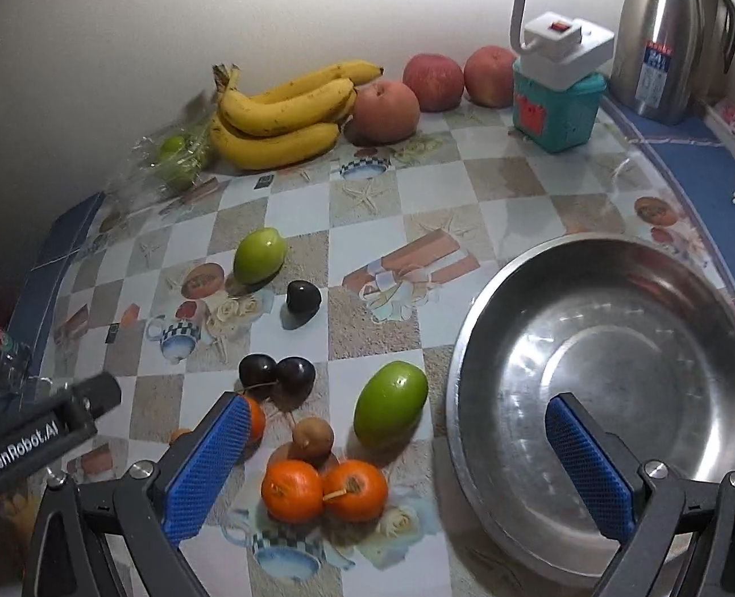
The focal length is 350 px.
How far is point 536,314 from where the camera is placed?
22.3 centimetres

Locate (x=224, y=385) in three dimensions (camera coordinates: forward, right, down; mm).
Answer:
(254, -114, 68)

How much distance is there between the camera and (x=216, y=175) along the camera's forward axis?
40.9cm

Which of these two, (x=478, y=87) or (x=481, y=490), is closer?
(x=481, y=490)

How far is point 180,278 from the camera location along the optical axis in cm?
32.5

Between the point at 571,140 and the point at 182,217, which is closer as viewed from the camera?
the point at 571,140

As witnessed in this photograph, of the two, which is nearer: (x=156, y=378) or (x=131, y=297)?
(x=156, y=378)

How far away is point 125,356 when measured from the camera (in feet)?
0.960

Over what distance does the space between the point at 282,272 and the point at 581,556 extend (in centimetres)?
30.6

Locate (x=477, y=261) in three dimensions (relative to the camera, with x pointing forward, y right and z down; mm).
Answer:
(257, 84, -29)

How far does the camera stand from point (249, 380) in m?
0.227

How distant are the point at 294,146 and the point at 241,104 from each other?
0.089 meters

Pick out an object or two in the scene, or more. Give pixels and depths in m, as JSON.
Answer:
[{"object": "empty steel basin", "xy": [614, 394], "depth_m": 0.184}, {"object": "oranges", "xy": [331, 490], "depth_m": 0.174}]

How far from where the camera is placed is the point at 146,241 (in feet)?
1.209

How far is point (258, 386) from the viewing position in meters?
0.247

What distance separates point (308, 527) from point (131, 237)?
40.7cm

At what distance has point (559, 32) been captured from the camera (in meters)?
0.186

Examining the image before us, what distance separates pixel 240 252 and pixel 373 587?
0.266 metres
